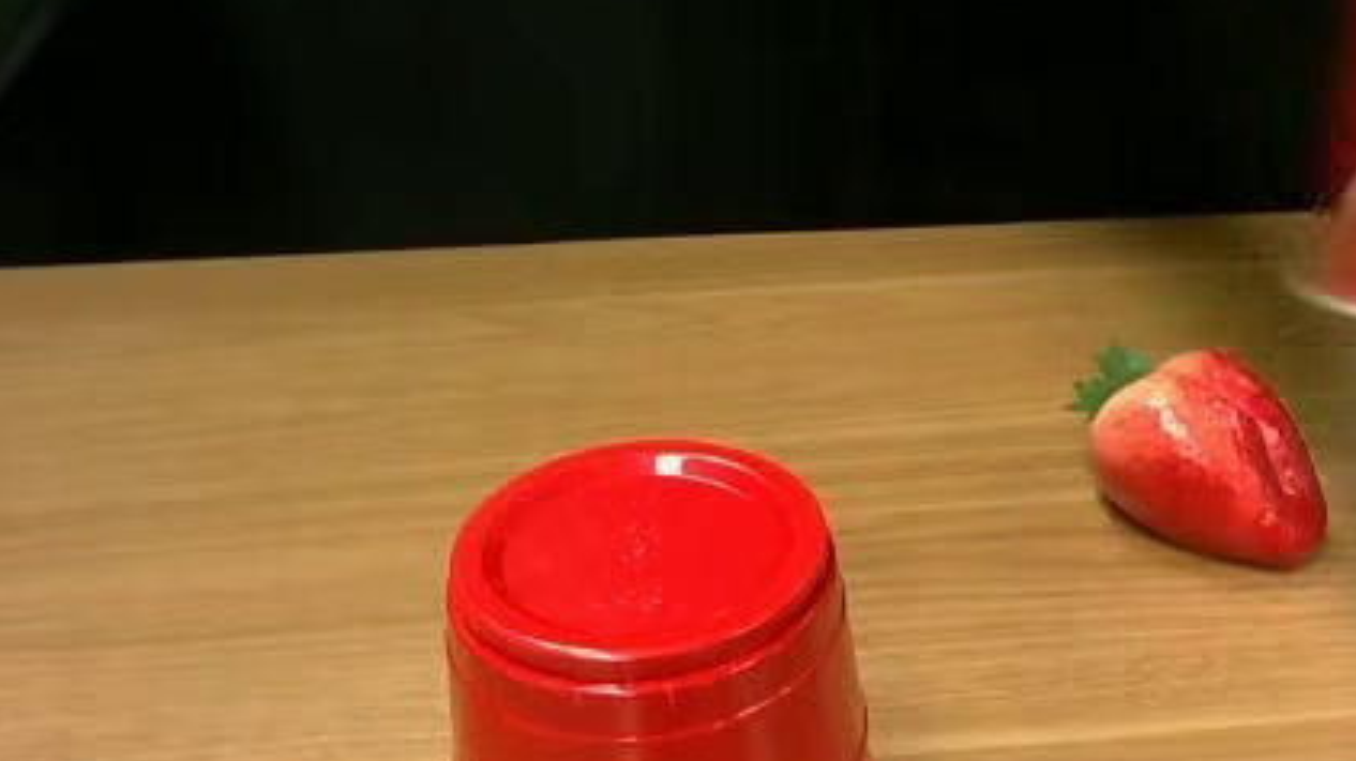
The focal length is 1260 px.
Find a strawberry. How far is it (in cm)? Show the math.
Position in the image: (1196, 451)
Opposite edges: (1090, 451), (1311, 464)
Size in pixels = √((1311 − 1090)² + (464 − 451)²) = 221 px
Physical size ≈ 6.5 cm
Distance = focal length × physical size / size in pixels = 1260 × 6.5 / 221 = 37.1 cm
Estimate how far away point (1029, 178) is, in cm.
67.7
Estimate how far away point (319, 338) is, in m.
0.524
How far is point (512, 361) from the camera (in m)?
0.506
